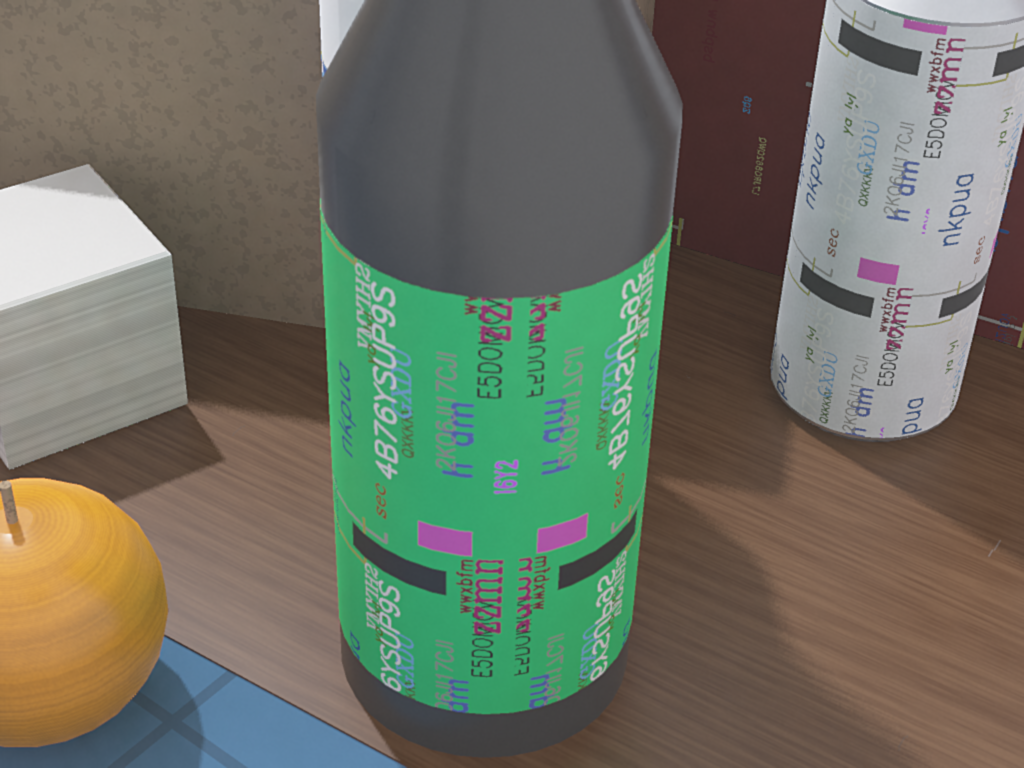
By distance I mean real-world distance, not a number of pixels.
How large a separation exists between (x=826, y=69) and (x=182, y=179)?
18.4 centimetres

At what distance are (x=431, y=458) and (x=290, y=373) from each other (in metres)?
0.168

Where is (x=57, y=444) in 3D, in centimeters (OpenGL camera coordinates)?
(-12.2, -1.6, -47.5)

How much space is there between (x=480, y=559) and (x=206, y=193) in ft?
0.611

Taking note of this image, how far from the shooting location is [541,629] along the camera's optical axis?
37.7 cm

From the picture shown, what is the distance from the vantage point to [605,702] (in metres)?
0.411

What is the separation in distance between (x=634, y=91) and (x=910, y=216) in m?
0.147

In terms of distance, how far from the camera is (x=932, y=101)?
419 millimetres

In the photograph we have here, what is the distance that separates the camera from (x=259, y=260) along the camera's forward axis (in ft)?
1.686

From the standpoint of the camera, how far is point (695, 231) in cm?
55.6

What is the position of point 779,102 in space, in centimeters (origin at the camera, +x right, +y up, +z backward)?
(7.8, 8.2, -51.6)

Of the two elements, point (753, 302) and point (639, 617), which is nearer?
point (639, 617)

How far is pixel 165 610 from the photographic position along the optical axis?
1.302ft

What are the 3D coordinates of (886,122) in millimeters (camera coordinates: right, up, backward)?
(90, 63, -426)

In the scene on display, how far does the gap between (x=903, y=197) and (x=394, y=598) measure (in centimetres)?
16.4

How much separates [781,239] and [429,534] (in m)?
0.222

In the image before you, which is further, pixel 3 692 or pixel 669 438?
pixel 669 438

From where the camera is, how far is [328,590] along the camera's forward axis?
1.443 ft

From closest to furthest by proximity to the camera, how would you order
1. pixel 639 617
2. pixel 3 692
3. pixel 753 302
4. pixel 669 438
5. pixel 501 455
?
pixel 501 455, pixel 3 692, pixel 639 617, pixel 669 438, pixel 753 302

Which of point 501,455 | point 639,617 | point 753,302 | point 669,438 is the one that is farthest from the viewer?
point 753,302

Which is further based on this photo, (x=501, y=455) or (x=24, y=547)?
(x=24, y=547)

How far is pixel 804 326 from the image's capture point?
0.476 metres

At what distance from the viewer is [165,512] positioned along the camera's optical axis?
46.0cm
